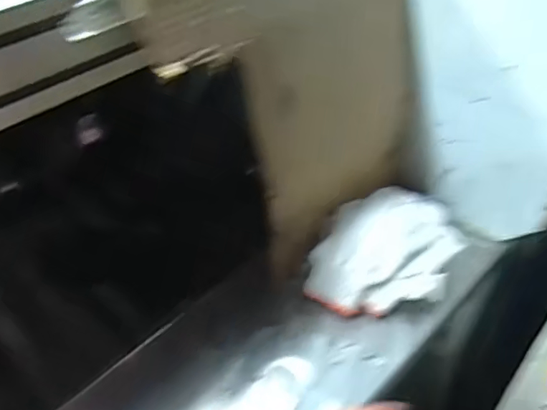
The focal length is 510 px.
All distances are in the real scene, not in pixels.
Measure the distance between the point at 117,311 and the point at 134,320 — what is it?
1.15 inches

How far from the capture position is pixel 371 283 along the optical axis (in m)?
0.602

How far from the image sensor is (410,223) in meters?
0.623

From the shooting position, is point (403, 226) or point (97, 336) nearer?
point (403, 226)

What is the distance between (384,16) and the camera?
553mm

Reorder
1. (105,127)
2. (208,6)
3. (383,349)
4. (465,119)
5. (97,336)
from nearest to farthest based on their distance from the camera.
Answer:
(208,6), (383,349), (465,119), (97,336), (105,127)

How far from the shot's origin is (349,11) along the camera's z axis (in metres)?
0.515

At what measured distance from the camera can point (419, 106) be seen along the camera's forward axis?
68.0 cm

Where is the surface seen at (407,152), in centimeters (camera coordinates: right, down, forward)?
(18.7, -7.4, 72.2)

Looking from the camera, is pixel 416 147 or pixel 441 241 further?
pixel 416 147

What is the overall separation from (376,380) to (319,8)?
0.393m

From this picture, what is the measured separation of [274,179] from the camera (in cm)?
53.7

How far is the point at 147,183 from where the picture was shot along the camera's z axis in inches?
40.06

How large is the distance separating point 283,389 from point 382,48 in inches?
15.22

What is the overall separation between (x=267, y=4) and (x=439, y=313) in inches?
16.09

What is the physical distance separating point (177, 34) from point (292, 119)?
0.517 ft

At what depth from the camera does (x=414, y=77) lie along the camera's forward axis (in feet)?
2.134

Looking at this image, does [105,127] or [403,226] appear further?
[105,127]

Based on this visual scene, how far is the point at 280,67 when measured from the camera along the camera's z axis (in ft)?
1.605

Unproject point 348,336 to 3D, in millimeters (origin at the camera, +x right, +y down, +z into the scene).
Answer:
(87, 153, 599)

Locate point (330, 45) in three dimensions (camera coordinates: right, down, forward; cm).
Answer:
(5.7, -16.1, 51.8)

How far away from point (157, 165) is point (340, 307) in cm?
55.4

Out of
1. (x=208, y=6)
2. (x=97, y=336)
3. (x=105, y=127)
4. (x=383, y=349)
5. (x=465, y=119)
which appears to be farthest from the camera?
(x=105, y=127)
